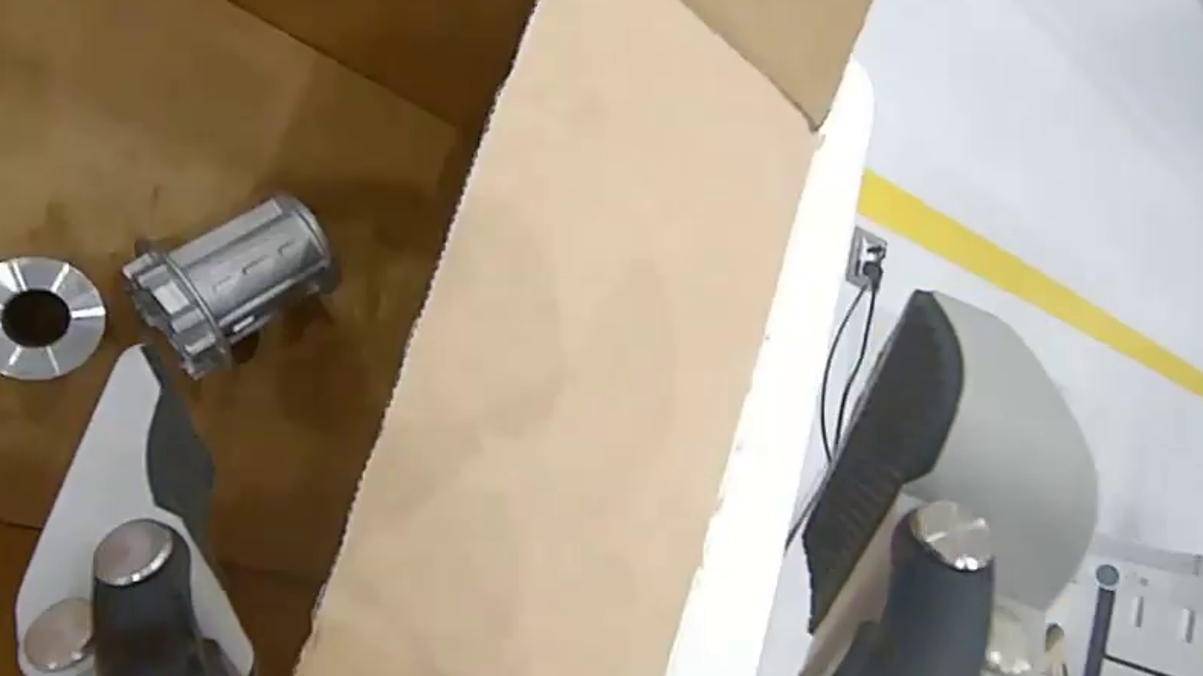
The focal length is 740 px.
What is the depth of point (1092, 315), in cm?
197.0
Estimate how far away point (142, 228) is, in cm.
29.0
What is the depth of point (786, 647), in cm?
130.2
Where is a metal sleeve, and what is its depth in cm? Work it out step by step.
Pixel: (232, 283)
Opposite edges: (211, 229), (258, 335)
Span in pixels = sqrt((258 - 211)^2 + (335 - 229)^2) = 116 px
Real span ≈ 4.3 cm
Depth = focal length * real span / span in pixels = 740 * 4.3 / 116 = 27.4 cm
